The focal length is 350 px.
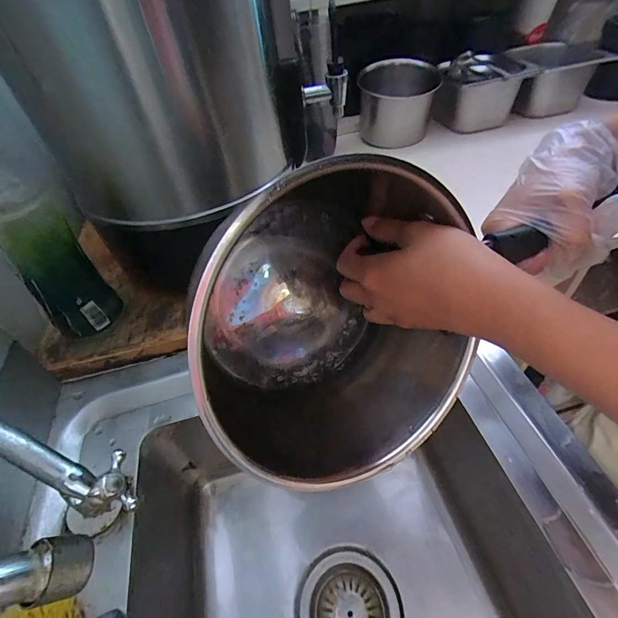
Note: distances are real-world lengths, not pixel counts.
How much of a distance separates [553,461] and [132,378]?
408 mm

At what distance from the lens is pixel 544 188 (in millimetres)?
246

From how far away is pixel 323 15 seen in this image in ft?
1.93

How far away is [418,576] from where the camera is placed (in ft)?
1.30

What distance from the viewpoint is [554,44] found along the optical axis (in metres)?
0.76

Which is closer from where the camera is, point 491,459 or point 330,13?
point 491,459

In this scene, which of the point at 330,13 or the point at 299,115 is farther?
the point at 330,13

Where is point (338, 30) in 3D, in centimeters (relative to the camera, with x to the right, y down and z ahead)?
(5.2, -49.4, 62.0)

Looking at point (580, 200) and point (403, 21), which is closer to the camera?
point (580, 200)

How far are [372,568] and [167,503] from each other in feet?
0.85

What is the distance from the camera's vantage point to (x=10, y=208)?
0.971 feet

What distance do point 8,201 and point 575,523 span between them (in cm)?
51.6

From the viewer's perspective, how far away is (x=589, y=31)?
81.6cm

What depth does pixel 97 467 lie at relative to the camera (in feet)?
1.09

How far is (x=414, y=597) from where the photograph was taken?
38.5 cm

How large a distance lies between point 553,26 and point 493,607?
1097 mm

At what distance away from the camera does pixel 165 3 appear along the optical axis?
0.30 meters

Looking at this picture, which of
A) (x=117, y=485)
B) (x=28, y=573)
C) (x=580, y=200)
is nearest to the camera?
(x=28, y=573)

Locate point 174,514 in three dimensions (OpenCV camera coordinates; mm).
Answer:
(-168, 256, 436)

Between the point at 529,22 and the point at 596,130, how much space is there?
2.473ft

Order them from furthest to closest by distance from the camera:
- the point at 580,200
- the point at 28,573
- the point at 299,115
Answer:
the point at 299,115 → the point at 580,200 → the point at 28,573

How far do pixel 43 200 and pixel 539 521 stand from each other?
48.7cm

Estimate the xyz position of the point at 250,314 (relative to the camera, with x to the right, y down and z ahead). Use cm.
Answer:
(-4.5, 0.4, 26.9)
